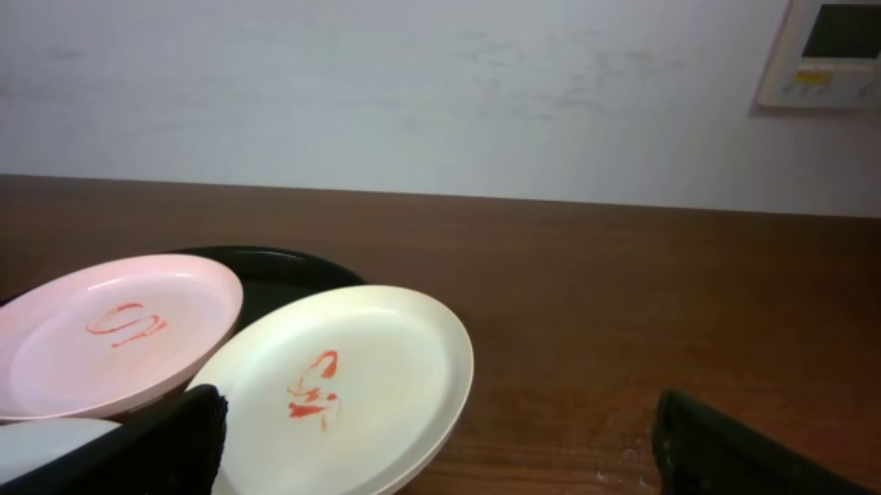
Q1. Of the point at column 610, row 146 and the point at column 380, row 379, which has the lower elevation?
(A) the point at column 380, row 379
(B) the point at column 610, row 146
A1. A

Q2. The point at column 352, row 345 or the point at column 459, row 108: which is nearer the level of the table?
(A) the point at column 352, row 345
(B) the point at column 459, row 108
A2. A

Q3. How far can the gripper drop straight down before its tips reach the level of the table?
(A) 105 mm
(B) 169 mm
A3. B

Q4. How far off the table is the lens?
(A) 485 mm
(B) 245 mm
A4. B

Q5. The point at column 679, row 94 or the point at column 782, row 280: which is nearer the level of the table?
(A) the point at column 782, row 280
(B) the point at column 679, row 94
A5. A

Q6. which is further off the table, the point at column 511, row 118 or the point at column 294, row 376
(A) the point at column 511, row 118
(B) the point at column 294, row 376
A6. A

